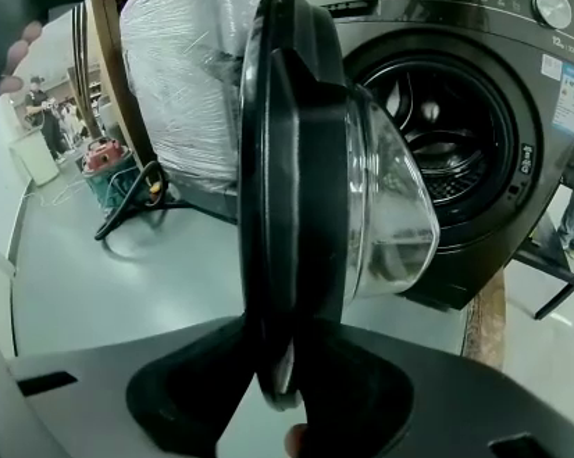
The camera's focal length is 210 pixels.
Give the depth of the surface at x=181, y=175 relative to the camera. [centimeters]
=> about 92.7 centimeters
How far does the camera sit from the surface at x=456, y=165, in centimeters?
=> about 68.5 centimeters
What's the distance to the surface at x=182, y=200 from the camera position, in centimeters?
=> about 111.3 centimeters
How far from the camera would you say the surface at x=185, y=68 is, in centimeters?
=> about 55.1 centimeters
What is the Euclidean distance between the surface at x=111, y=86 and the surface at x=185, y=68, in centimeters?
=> about 82.4 centimeters
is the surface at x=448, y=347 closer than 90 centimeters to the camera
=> yes
